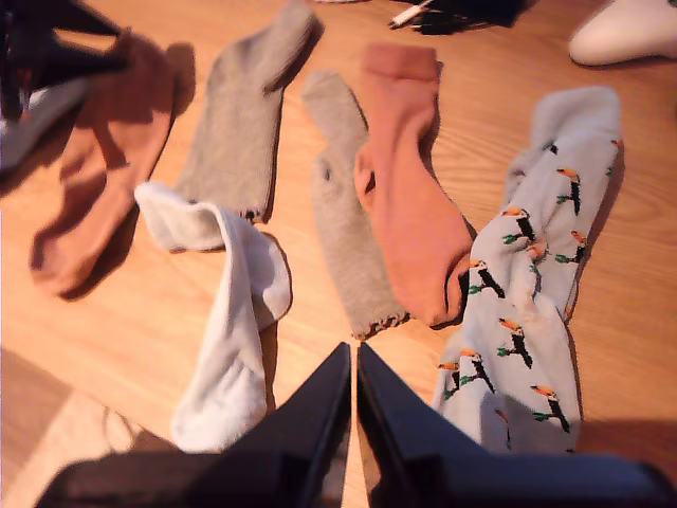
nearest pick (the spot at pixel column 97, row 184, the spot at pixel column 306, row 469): spot at pixel column 306, row 469
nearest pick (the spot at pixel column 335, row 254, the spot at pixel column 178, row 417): spot at pixel column 178, row 417
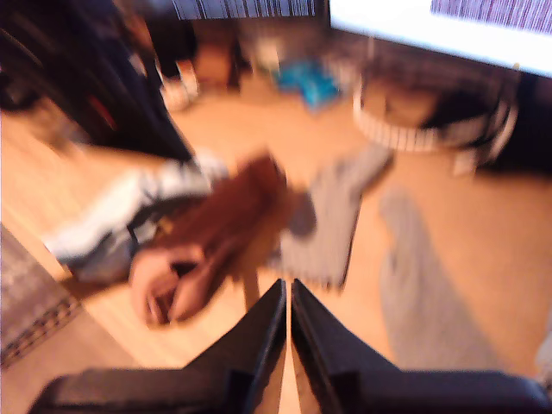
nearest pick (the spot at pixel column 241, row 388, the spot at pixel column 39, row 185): spot at pixel column 241, row 388
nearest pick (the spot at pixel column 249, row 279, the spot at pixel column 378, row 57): spot at pixel column 249, row 279
